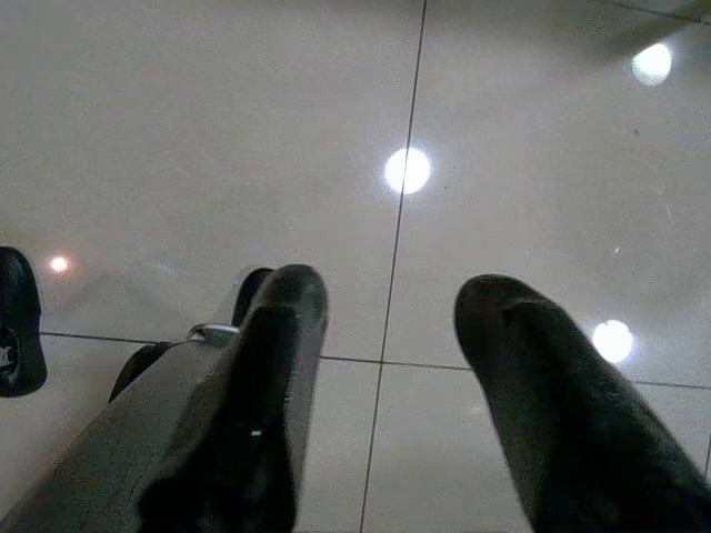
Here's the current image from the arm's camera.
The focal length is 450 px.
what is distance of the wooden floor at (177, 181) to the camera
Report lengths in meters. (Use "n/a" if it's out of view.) n/a
